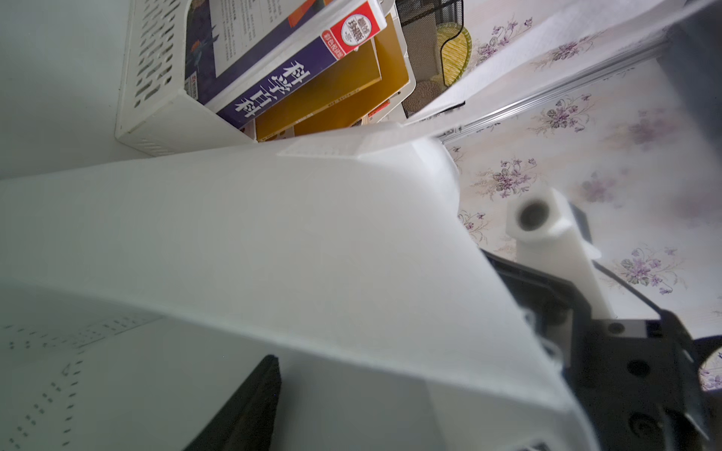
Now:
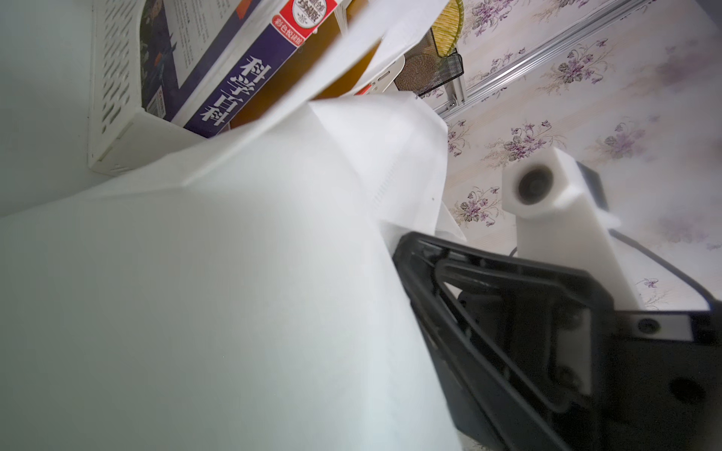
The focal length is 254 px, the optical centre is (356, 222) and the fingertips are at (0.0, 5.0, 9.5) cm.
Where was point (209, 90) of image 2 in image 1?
[248, 84]
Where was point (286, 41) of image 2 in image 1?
[329, 53]
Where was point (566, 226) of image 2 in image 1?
[557, 251]
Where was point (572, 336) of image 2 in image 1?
[557, 328]
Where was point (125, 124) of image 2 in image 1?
[163, 103]
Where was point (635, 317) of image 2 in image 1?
[607, 322]
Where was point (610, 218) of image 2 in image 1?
[593, 250]
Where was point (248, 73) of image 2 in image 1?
[289, 75]
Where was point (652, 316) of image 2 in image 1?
[619, 321]
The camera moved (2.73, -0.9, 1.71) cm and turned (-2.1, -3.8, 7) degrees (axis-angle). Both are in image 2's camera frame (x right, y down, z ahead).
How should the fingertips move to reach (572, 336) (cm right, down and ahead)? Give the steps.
Same point in image 1: (557, 328)
Lens distortion: small
Corrected for the turn = (557, 328) rotated by (2.1, 3.8, -7) degrees = (595, 296)
Shift in y = 296 - 336 = -40 px
Pixels from centre = 296 - 222 = 74 px
Depth = (focal length · move down - pixels from centre · move ahead) / shift = (254 · (-0.9) - 74 · 1.71) / (-40) = (-228.6 - 126.54) / (-40) = -355.14 / (-40) = 8.9 cm
Right of the camera ≈ 7.6 cm
Down from the camera ≈ 3.7 cm
From the fingertips = (right, down, depth) - fingertips = (7.6, 3.7, 8.9) - (0.0, 5.0, 9.5) = (7.6, -1.3, -0.6) cm
Between the fingers? no
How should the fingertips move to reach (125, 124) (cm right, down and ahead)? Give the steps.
Same point in image 1: (163, 103)
Lens distortion: small
Corrected for the turn = (163, 103) rotated by (2.1, 3.8, -7) degrees = (173, 120)
Shift in x = 173 - 125 = 48 px
Pixels from centre = 173 - 356 = -183 px
Depth = (focal length · move right - pixels from centre · move ahead) / shift = (254 · 2.73 - (-183) · 1.71) / 48 = (693.42 - (-312.93)) / 48 = 1006.35 / 48 = 21.0 cm
Right of the camera ≈ -19.2 cm
Down from the camera ≈ -7.6 cm
From the fingertips = (right, down, depth) - fingertips = (-19.2, -7.6, 21.0) - (0.0, 5.0, 9.5) = (-19.2, -12.6, 11.5) cm
Between the fingers? no
